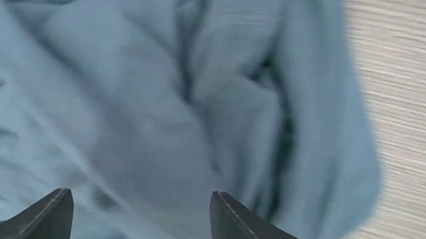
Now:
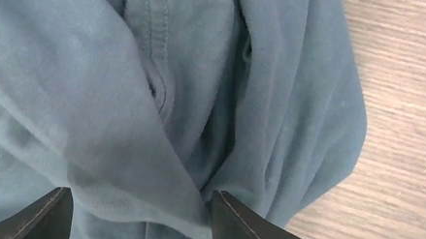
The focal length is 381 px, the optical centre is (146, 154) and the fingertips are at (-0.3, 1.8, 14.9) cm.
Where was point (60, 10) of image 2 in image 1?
[137, 99]
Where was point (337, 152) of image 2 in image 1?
[359, 203]
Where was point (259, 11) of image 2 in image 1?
[302, 102]
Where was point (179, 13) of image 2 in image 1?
[234, 103]
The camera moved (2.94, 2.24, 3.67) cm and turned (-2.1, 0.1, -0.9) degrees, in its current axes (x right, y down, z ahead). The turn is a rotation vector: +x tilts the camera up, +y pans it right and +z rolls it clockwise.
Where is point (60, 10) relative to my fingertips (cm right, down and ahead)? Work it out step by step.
In image 1: (137, 99)
Lens distortion: small
With the camera's turn undone = (137, 99) rotated by (2.1, -0.1, 0.9) degrees = (137, 85)
Disparity in x = 137 - 60 = 77 px
Pixels from centre = 137 - 146 = -9 px
Depth = (focal length · move right - pixels from centre · move ahead) / disparity = (381 · 2.94 - (-9) · 3.67) / 77 = (1120.14 - (-33.03)) / 77 = 1153.17 / 77 = 15.0 cm
Right of the camera = (x - centre x) · depth / focal length = (60 - 146) · 15.0 / 381 = -3.4 cm
Down from the camera = (y - centre y) · depth / focal length = (10 - 154) · 15.0 / 381 = -5.7 cm
From the fingertips = (right, down, depth) - fingertips = (-3.4, -5.7, 15.0) - (-0.3, 1.8, 14.9) = (-3.1, -7.5, 0.1) cm
Between the fingers? no
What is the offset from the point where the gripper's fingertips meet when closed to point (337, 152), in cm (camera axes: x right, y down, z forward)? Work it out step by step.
In image 1: (359, 203)
Lens distortion: small
With the camera's turn undone = (359, 203) rotated by (2.1, -0.1, 0.9) degrees = (357, 192)
Disparity in y = 192 - 152 = 40 px
Pixels from centre = 192 - 154 = 38 px
Depth = (focal length · move down - pixels from centre · move ahead) / disparity = (381 · 2.24 - 38 · 3.67) / 40 = (853.44 - 139.46) / 40 = 713.98 / 40 = 17.8 cm
Right of the camera = (x - centre x) · depth / focal length = (337 - 146) · 17.8 / 381 = 8.9 cm
Down from the camera = (y - centre y) · depth / focal length = (152 - 154) · 17.8 / 381 = -0.1 cm
From the fingertips = (right, down, depth) - fingertips = (8.9, -0.1, 17.8) - (-0.3, 1.8, 14.9) = (9.2, -1.9, 2.9) cm
Between the fingers? no
